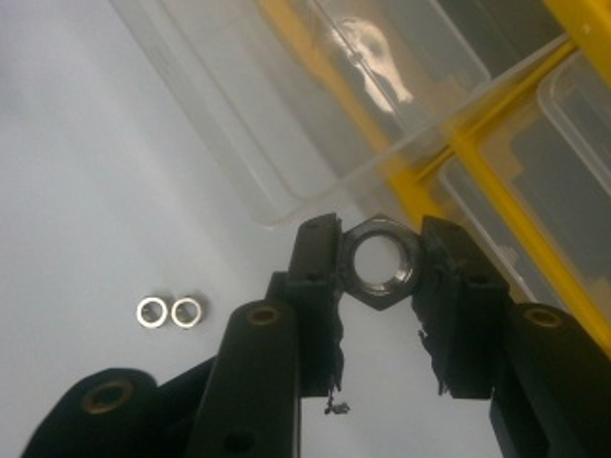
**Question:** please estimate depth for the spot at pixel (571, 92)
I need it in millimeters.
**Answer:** Around 116 mm.

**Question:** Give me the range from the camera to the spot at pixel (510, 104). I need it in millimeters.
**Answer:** Its depth is about 152 mm.

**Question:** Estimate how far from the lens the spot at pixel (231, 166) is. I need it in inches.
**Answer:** Depth: 12 in.

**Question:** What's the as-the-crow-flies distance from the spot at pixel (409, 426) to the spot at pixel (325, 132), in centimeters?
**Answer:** They're about 23 cm apart.

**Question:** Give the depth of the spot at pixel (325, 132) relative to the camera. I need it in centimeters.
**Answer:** I'd say 32 cm.

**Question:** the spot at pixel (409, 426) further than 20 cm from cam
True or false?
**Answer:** True

